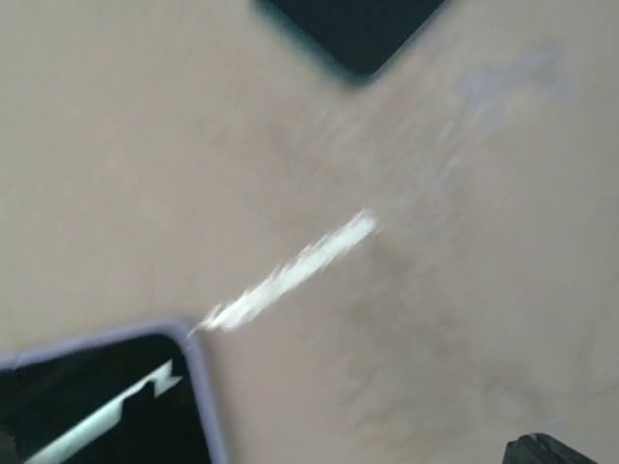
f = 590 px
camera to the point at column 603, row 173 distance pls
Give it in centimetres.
28.9

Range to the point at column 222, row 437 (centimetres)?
23.4

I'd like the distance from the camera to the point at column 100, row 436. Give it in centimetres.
21.5

